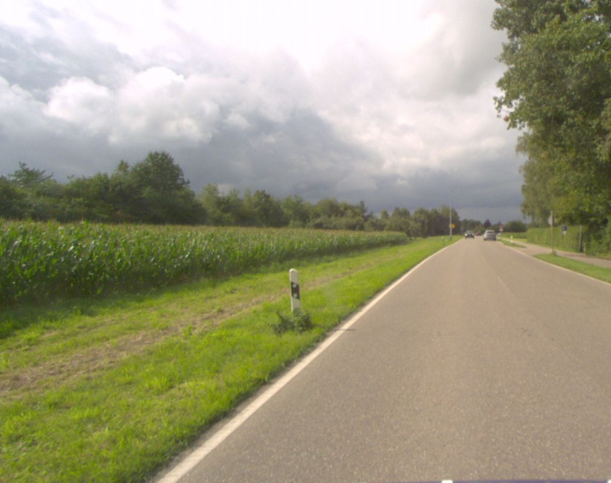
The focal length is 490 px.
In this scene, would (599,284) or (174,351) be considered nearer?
(174,351)

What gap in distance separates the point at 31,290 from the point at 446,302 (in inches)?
341

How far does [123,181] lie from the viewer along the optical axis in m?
84.7

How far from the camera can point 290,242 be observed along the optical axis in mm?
26824

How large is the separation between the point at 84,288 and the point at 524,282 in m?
11.7

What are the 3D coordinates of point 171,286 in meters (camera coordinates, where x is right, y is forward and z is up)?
(-3.85, 17.55, -1.42)

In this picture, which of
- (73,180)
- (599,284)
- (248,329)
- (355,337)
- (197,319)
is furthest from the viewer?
(73,180)

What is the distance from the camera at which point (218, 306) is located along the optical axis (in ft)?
43.5

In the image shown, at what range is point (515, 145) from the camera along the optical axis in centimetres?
6530

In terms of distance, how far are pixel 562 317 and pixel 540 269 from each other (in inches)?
450

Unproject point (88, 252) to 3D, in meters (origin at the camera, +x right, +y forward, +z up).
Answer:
(-4.81, 13.82, -0.25)

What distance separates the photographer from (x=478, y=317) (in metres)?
8.84

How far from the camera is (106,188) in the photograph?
8300 centimetres

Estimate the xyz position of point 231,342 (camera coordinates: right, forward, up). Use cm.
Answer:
(-100, 844, -158)

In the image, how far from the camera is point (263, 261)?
23.5m

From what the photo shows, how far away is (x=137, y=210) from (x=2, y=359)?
253 feet

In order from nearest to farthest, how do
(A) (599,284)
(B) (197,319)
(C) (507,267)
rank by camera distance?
1. (B) (197,319)
2. (A) (599,284)
3. (C) (507,267)

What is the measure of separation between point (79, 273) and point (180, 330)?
4.77 metres

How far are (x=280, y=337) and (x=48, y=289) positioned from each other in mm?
6915

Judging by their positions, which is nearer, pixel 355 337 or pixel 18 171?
pixel 355 337

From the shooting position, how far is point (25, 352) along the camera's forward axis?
29.7ft

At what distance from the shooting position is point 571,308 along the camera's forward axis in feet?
30.4

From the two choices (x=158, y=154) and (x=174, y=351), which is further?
(x=158, y=154)
